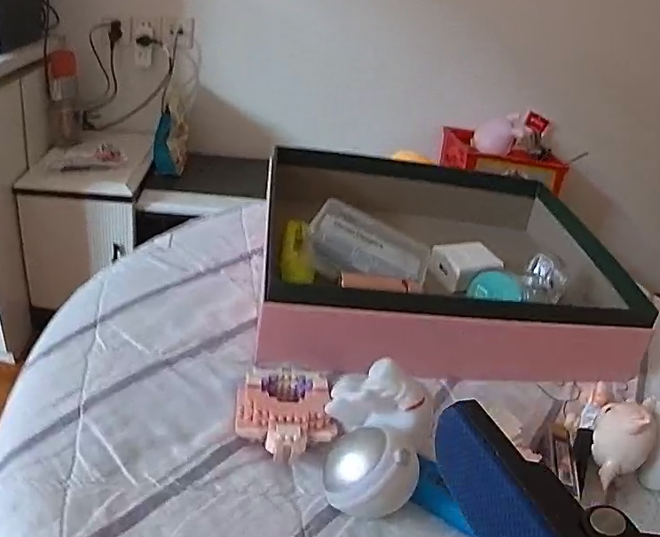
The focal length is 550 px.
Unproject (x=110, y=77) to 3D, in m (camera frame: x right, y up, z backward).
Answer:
(-0.592, 0.534, -1.360)

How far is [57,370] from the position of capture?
28.4cm

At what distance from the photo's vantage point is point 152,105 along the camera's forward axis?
141.5 centimetres

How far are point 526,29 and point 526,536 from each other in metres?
1.65

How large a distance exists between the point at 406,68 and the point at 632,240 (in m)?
1.10

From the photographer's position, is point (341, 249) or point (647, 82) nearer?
point (341, 249)

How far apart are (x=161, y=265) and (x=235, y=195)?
91.4 cm

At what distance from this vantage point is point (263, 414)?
26.4 cm

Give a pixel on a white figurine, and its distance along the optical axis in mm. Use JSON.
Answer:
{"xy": [382, 390], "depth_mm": 248}

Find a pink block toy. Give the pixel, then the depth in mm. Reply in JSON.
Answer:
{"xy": [279, 408], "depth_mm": 268}

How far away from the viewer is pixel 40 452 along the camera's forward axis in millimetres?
230

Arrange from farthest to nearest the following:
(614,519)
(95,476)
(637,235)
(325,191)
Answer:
(637,235) → (325,191) → (95,476) → (614,519)

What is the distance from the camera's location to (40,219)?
116.0 centimetres

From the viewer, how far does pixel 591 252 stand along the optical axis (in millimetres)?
439

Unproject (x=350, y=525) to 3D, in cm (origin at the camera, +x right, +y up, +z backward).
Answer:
(1.5, -11.9, -23.7)

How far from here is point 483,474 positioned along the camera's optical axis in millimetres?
97

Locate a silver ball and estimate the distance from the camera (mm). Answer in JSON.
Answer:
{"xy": [362, 465], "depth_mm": 227}

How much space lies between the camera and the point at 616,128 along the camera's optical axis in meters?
1.62

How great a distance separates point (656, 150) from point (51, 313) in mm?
2025

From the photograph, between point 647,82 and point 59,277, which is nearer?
point 59,277
